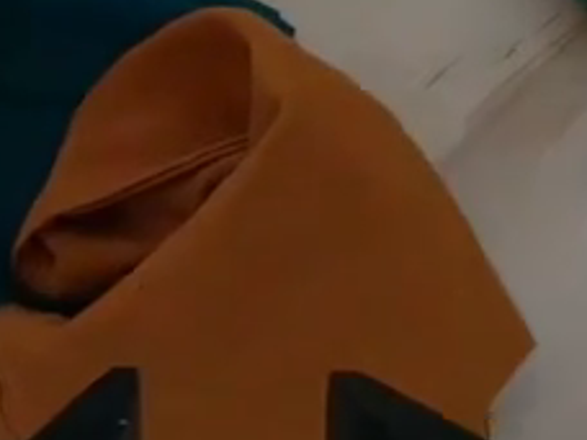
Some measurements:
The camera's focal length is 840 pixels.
Query: I want to know how far pixel column 384, row 137 is from the camera.
Result: The camera sees pixel column 384, row 137 at a depth of 23.3 cm.
Query: Pixel column 292, row 258 — depth?
Result: Along the camera's viewing axis, pixel column 292, row 258 is 20.6 cm out.
Query: Checking: how far is pixel column 9, row 150 from my camera right now?
Result: The depth at pixel column 9, row 150 is 27.5 cm.
Query: What is the depth value of pixel column 184, row 199?
Result: The camera sees pixel column 184, row 199 at a depth of 23.4 cm.
